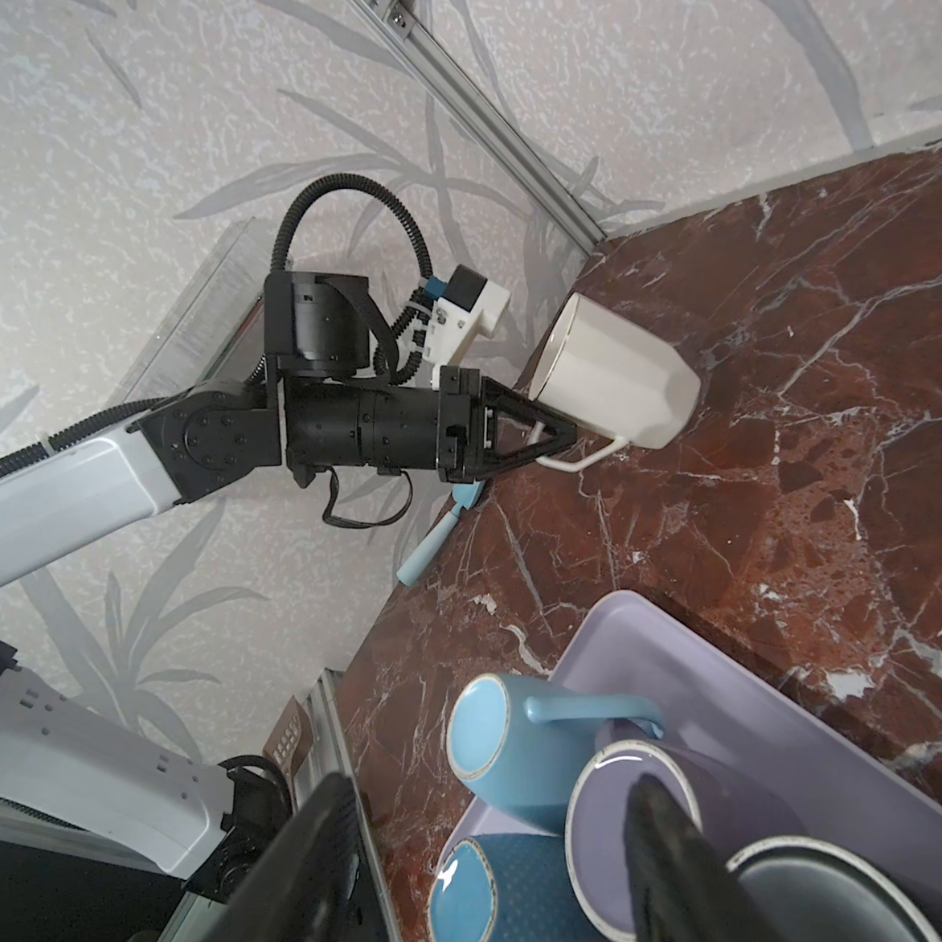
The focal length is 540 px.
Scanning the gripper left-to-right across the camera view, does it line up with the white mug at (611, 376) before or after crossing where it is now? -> after
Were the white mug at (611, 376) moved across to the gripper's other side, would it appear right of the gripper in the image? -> no
